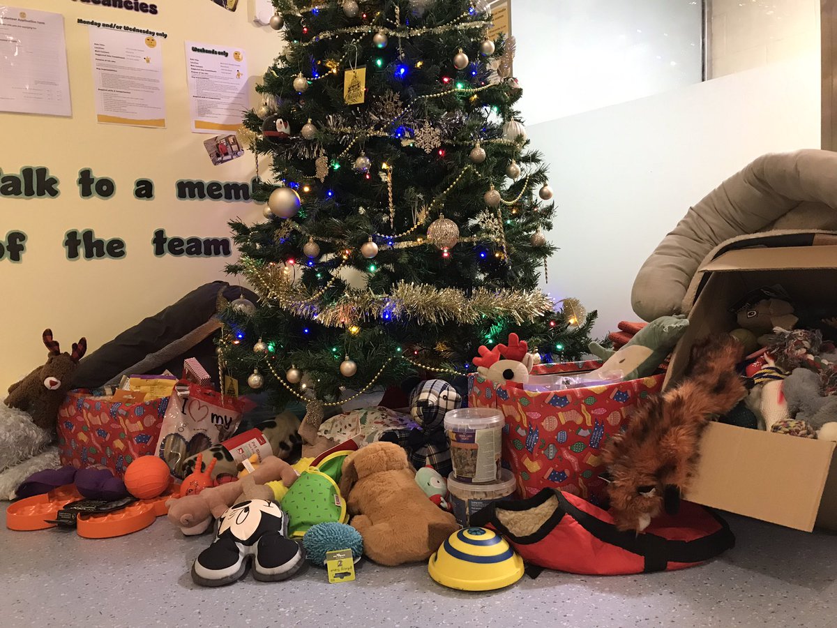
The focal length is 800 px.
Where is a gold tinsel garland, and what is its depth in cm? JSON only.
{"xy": [394, 301], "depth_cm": 198.3}
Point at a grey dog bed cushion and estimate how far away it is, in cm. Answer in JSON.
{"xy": [162, 340], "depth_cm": 236.4}
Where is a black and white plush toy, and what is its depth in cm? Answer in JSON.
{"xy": [247, 543], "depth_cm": 153.7}
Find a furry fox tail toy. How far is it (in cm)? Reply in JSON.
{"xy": [670, 435], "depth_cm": 142.6}
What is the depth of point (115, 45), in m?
2.574
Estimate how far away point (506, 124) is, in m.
2.188
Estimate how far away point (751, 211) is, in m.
1.716
